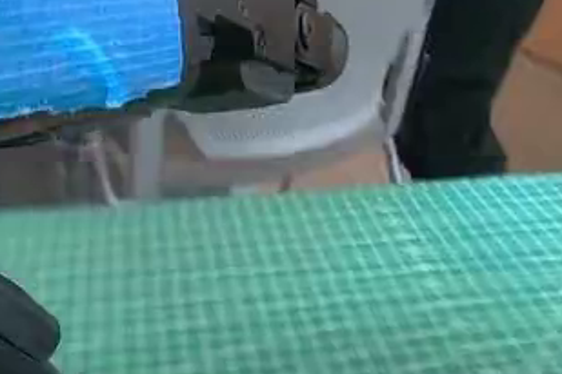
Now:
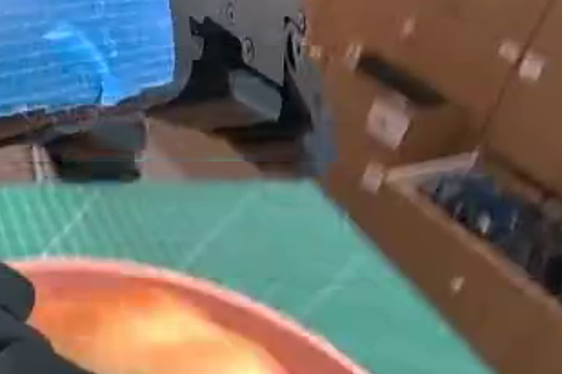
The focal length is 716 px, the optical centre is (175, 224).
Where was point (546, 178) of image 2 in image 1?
out of view
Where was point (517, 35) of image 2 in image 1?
out of view
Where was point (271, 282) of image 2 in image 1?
out of view
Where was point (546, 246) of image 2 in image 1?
out of view
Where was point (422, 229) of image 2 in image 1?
out of view
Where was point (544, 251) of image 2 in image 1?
out of view
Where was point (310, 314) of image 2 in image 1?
out of view
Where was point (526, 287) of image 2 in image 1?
out of view
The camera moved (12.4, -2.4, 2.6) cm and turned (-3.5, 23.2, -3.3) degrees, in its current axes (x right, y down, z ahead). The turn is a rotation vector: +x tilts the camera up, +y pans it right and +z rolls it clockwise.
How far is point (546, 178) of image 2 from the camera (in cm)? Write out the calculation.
In image 1: out of view, so can't triangulate
Estimated depth ≈ 177.6 cm
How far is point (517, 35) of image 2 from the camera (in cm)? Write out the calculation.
In image 1: out of view, so can't triangulate
Estimated depth ≈ 176.1 cm
